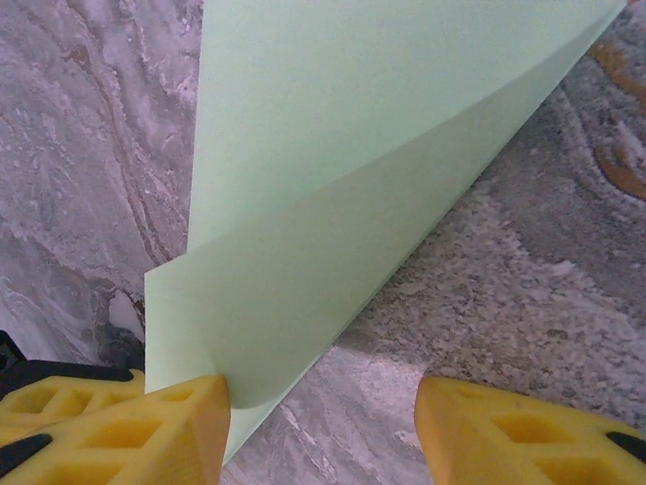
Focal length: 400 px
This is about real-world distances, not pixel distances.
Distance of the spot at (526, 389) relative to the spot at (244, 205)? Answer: Roughly 3.0 inches.
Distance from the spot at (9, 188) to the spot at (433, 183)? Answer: Roughly 7.4 inches.
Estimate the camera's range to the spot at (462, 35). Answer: Roughly 2.7 inches.
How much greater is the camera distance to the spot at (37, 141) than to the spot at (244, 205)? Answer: Roughly 2.0 inches.
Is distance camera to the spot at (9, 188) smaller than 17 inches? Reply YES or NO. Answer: YES.
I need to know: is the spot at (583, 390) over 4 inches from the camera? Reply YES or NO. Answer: NO.
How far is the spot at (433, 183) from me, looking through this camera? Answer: Roughly 3.1 inches.
